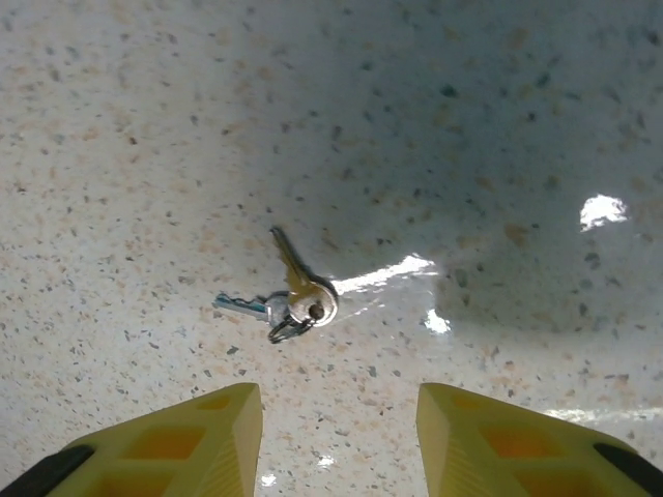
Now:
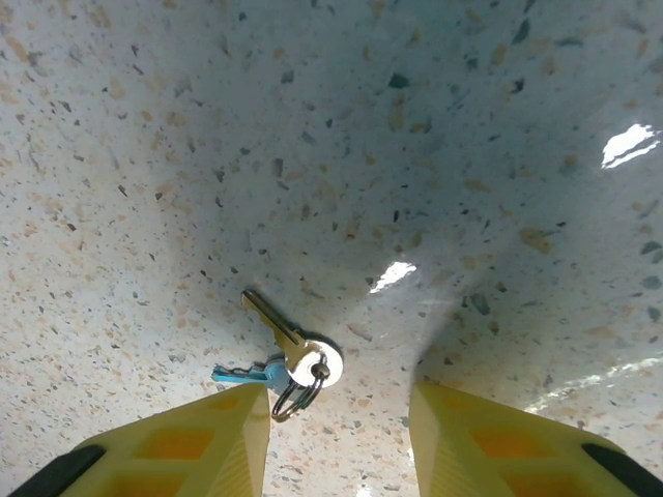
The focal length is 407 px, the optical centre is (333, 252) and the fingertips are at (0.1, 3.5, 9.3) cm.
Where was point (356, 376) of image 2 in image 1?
[343, 324]
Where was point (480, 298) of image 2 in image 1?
[462, 273]
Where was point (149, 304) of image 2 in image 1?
[179, 225]
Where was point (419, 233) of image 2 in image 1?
[430, 210]
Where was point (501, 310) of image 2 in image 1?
[475, 285]
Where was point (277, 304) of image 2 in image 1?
[296, 246]
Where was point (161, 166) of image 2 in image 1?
[237, 108]
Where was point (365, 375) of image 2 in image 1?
[351, 323]
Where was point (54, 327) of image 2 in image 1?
[74, 230]
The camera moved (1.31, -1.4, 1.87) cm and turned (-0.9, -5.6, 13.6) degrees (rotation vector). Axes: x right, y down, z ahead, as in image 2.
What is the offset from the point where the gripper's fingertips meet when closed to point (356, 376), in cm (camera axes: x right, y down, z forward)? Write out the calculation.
In image 1: (343, 324)
Lens distortion: small
Corrected for the turn = (343, 324) rotated by (0.9, 5.6, -13.6) degrees = (399, 309)
Parallax in y = 309 - 376 = -67 px
Pixels from centre = 309 - 252 = 57 px
Depth = (focal length * move down - pixels from centre * move ahead) / parallax = (407 * (-1.4) - 57 * 1.87) / (-67) = (-569.8 - 106.59) / (-67) = -676.39 / (-67) = 10.1 cm
Right of the camera = (x - centre x) * depth / focal length = (356 - 333) * 10.1 / 407 = 0.6 cm
Down from the camera = (y - centre y) * depth / focal length = (376 - 252) * 10.1 / 407 = 3.1 cm
From the fingertips = (right, down, depth) - fingertips = (0.6, 3.1, 10.1) - (0.1, 3.5, 9.3) = (0.5, -0.4, 0.8) cm
Between the fingers? maybe
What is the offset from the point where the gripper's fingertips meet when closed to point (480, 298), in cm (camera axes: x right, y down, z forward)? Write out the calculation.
In image 1: (462, 273)
Lens distortion: small
Corrected for the turn = (462, 273) rotated by (0.9, 5.6, -13.6) degrees = (508, 230)
Parallax in y = 230 - 298 = -68 px
Pixels from centre = 230 - 252 = -22 px
Depth = (focal length * move down - pixels from centre * move ahead) / parallax = (407 * (-1.4) - (-22) * 1.87) / (-68) = (-569.8 - (-41.14)) / (-68) = -528.66 / (-68) = 7.8 cm
Right of the camera = (x - centre x) * depth / focal length = (480 - 333) * 7.8 / 407 = 2.8 cm
Down from the camera = (y - centre y) * depth / focal length = (298 - 252) * 7.8 / 407 = 0.9 cm
From the fingertips = (right, down, depth) - fingertips = (2.8, 0.9, 7.8) - (0.1, 3.5, 9.3) = (2.7, -2.6, -1.5) cm
Between the fingers? no
